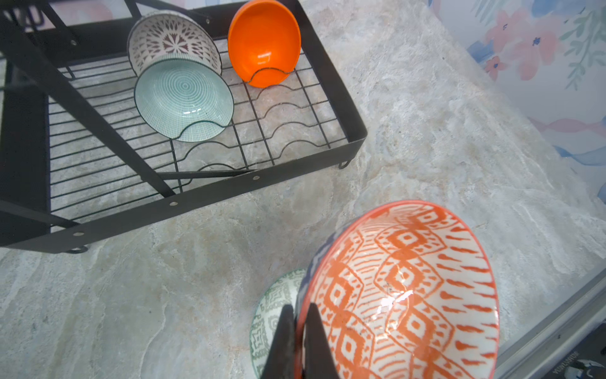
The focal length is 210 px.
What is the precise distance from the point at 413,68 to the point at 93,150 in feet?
1.891

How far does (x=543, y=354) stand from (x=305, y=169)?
15.18 inches

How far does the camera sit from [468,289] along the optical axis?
0.124 m

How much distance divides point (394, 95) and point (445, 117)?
10.2 cm

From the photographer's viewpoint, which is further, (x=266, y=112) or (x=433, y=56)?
(x=433, y=56)

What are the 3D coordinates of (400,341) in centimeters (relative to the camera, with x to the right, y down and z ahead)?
(6.8, 9.1, 14.0)

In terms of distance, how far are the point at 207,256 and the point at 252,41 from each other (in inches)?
11.83

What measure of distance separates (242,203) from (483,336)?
0.885 ft

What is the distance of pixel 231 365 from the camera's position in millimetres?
242

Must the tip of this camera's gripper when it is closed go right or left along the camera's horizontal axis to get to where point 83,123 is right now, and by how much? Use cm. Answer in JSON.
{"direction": "left", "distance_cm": 12.8}

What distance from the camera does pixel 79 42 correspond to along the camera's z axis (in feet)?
1.005

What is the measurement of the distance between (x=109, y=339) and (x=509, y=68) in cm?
81.5

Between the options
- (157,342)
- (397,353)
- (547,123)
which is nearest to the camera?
(397,353)

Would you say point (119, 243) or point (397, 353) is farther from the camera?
point (119, 243)

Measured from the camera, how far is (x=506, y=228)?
333 mm

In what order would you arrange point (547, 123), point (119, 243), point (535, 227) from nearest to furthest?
1. point (119, 243)
2. point (535, 227)
3. point (547, 123)

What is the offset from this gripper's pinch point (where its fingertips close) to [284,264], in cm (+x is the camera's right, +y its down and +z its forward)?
(-1.7, 3.7, 19.0)

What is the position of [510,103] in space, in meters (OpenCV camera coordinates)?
(0.425, -0.170, 0.425)

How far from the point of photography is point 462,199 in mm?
343

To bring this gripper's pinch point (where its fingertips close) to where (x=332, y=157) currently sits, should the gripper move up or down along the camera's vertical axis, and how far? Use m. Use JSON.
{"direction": "up", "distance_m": 0.096}

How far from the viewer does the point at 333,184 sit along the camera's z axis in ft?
1.080

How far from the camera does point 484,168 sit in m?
0.367

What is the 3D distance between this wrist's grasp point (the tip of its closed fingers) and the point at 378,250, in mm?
72

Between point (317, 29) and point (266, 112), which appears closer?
point (266, 112)

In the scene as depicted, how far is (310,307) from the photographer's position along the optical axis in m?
0.088

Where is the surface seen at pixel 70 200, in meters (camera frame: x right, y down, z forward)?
(-0.304, 0.008, 0.284)

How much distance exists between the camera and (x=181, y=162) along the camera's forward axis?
0.315 metres
